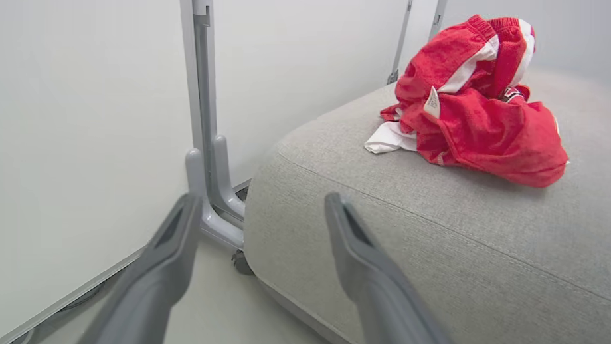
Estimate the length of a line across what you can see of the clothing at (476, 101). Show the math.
Actual span ~ 17.5 cm
Edge pixels: (463, 166), (494, 19)
Span in the image = sqrt((494 - 463)**2 + (166 - 19)**2) = 150 px
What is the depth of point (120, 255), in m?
0.62
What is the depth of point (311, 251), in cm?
43.7
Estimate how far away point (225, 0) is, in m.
0.61
